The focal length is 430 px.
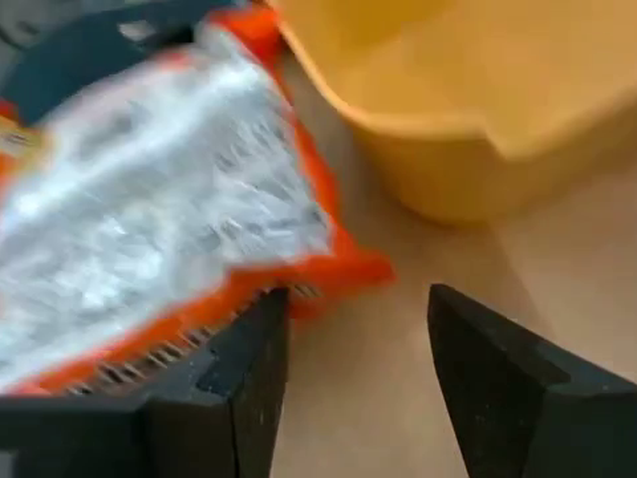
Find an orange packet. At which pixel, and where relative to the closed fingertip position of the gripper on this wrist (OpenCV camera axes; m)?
(143,211), offset (-0.062, -0.027, 0.018)

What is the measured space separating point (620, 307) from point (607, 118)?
6.3cm

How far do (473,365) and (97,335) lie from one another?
0.309 feet

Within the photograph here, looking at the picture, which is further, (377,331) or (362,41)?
(362,41)

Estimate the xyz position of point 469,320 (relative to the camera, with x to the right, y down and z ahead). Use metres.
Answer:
(0.030, 0.016, 0.085)

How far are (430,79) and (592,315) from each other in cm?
13.6

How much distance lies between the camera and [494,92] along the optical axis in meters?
0.203

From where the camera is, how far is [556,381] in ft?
0.203

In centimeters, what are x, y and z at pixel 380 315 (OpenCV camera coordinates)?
(2.5, 3.1, 17.4)

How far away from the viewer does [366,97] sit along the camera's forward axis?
229 millimetres

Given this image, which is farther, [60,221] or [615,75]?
[615,75]

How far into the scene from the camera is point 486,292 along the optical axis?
16.3 cm

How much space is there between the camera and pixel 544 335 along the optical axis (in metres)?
0.149

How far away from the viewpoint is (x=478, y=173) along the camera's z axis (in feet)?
0.433

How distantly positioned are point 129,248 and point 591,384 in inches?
4.46

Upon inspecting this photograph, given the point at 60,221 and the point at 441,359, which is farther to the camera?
the point at 60,221

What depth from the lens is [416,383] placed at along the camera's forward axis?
0.514 feet

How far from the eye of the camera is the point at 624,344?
139 millimetres
